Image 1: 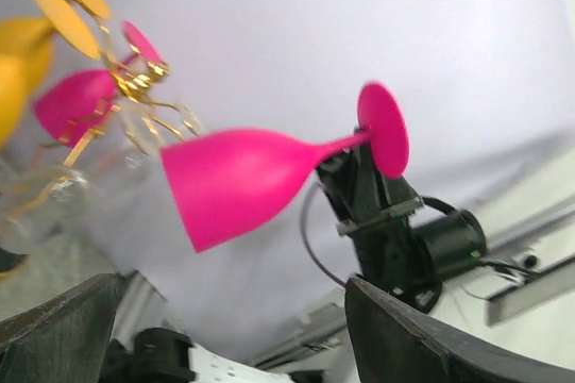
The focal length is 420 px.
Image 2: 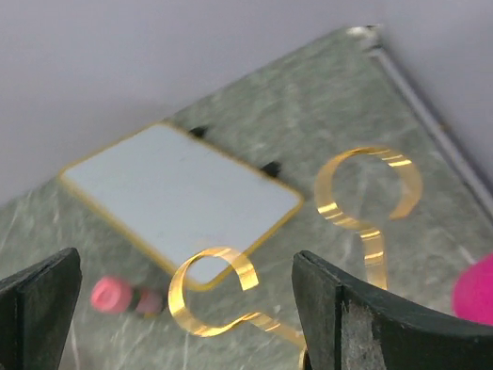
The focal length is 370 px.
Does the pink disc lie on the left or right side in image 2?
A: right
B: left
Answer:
B
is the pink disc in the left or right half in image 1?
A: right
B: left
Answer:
A
